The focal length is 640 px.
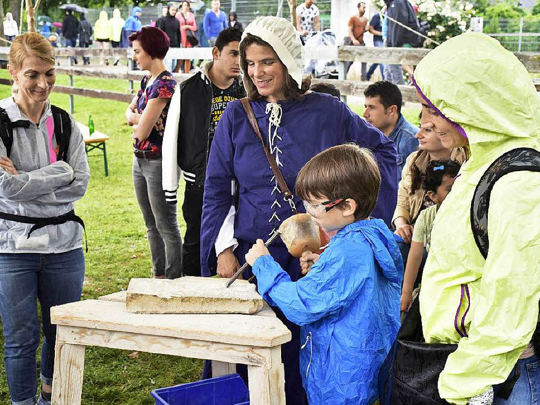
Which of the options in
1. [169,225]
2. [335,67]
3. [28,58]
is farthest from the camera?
[335,67]

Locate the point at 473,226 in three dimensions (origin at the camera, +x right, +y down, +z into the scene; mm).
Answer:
(492, 57, 1540)

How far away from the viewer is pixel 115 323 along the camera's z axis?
2137 millimetres

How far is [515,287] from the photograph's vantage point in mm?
1434

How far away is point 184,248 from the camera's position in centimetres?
435

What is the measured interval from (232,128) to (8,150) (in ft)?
3.37

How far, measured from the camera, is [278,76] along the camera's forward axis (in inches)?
110

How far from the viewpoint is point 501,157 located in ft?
5.06

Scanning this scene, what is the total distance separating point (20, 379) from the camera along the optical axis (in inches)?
116

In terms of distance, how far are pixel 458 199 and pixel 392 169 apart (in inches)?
54.0

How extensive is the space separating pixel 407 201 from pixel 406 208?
46 millimetres

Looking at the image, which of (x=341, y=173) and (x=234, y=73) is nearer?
(x=341, y=173)

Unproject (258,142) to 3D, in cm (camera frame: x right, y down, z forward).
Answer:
(-5, -26, 279)

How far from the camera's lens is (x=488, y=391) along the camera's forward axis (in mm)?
1529

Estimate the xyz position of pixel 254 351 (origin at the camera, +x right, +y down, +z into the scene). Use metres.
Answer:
(-0.05, 0.48, 2.05)

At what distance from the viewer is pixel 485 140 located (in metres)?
1.57

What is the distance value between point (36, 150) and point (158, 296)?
3.82 feet

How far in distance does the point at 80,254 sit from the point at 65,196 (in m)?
0.30

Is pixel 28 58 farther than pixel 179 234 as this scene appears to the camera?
No

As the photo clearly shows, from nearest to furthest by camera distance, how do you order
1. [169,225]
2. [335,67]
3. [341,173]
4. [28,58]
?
[341,173] → [28,58] → [169,225] → [335,67]

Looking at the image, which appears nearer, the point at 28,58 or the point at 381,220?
the point at 381,220

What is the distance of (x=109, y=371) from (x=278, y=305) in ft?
7.07

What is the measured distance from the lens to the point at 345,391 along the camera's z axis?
2.17 metres
